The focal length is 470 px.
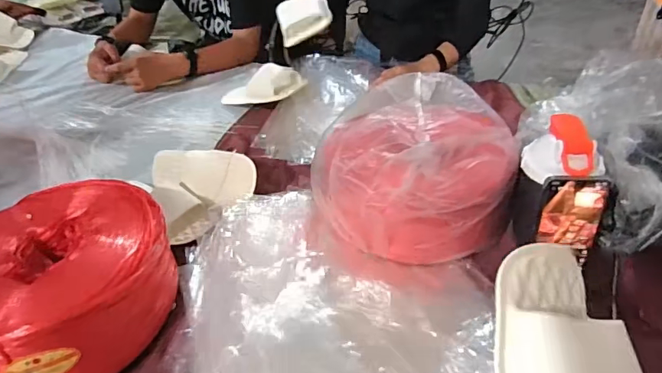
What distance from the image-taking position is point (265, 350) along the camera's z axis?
54.8 cm

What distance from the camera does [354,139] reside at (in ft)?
2.203

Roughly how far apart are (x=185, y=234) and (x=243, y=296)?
8.79 inches

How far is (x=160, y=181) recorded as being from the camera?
0.846 metres

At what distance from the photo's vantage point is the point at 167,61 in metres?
1.241

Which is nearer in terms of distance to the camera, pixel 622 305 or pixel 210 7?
pixel 622 305

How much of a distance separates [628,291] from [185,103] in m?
1.007

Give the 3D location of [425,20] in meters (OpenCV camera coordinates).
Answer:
(0.270, -0.473, 1.339)

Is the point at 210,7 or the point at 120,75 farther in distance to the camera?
the point at 210,7

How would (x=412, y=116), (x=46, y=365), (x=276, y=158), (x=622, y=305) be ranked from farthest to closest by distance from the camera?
(x=276, y=158) > (x=412, y=116) > (x=622, y=305) > (x=46, y=365)

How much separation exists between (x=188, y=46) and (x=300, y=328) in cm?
95.6

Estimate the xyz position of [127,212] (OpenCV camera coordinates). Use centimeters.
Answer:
(-27.8, 3.6, 63.5)

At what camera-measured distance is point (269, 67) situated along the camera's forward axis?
108.7cm

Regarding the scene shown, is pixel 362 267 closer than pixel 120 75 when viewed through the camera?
Yes

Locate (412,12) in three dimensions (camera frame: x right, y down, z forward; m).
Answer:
(0.233, -0.495, 1.339)

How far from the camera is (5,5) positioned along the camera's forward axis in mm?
1528

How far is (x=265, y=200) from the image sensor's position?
29.97 inches

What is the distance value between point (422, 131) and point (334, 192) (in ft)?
0.527

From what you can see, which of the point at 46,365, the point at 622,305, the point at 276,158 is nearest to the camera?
the point at 46,365

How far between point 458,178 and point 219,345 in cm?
36.0

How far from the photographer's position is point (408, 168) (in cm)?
59.7

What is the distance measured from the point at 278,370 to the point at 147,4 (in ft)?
4.390

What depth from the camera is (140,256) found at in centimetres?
56.9
